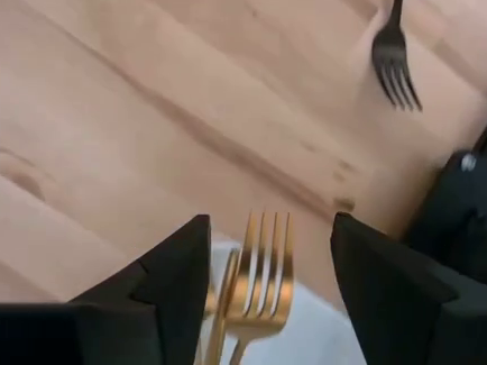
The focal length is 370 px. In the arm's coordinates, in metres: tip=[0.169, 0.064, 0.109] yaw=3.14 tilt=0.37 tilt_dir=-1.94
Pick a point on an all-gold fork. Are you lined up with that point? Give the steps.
All-gold fork: at (260, 264)
Where the gripper would land: (230, 191)
Offset right in the image ~ 0.005 m
Offset up in the image ~ -0.025 m
Image right, in the arm's axes = (cos(yaw), sin(yaw)) = (cos(3.14), sin(3.14)) = (-1.000, 0.002)
Image up, in the arm's axes = (-sin(yaw), cos(yaw)) = (-0.002, -1.000)
Move = offset right * image right + offset up * image up = 0.005 * (-1.000, 0.002) + (-0.025) * (-0.002, -1.000) = (-0.005, 0.025) m
Goal = tip + move = (0.169, 0.064) + (-0.005, 0.025) = (0.164, 0.089) m
Length of the move = sqrt((-0.005)**2 + 0.025**2) = 0.025 m
Lined up (within 0.02 m)? 0.025 >= 0.02, so no
